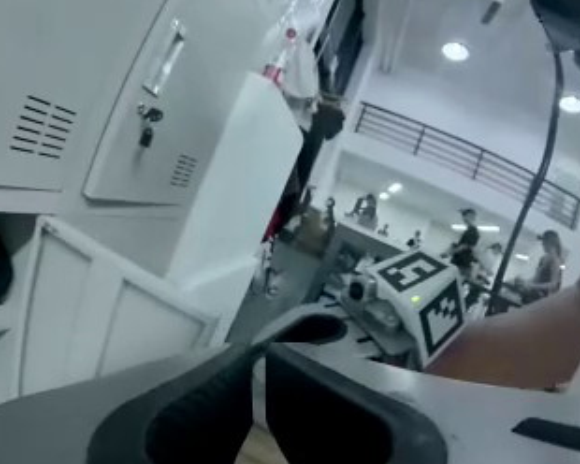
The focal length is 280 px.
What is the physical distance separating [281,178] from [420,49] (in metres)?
5.623

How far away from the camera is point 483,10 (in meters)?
3.250

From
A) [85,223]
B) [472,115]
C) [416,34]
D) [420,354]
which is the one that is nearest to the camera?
[420,354]

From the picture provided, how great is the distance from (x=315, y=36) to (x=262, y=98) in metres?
1.803

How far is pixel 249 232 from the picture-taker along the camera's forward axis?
0.934m

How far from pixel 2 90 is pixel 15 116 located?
0.101ft

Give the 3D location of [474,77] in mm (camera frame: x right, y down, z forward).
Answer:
(3749, -2949, 4738)

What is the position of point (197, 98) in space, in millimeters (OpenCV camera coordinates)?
(-160, -236, 446)

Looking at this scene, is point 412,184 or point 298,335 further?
point 412,184

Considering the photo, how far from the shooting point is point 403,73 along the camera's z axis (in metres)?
5.342

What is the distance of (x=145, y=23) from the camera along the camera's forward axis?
27.4cm

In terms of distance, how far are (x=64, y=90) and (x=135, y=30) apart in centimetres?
12.1

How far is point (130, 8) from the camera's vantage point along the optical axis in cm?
24.3

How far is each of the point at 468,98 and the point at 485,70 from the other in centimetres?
71.8

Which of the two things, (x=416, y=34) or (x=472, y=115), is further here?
(x=472, y=115)

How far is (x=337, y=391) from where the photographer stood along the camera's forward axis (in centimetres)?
7.7

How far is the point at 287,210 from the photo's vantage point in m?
1.624

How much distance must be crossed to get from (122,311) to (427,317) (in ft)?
1.009

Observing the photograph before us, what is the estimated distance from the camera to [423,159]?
544.2 cm

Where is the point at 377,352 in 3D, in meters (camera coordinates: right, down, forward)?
(0.072, 0.099, 0.224)

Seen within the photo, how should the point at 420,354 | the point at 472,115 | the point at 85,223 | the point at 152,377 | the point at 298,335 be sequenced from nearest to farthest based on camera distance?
the point at 152,377 → the point at 420,354 → the point at 298,335 → the point at 85,223 → the point at 472,115

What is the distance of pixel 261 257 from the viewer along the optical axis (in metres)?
1.834

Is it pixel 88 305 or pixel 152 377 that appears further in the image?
pixel 88 305
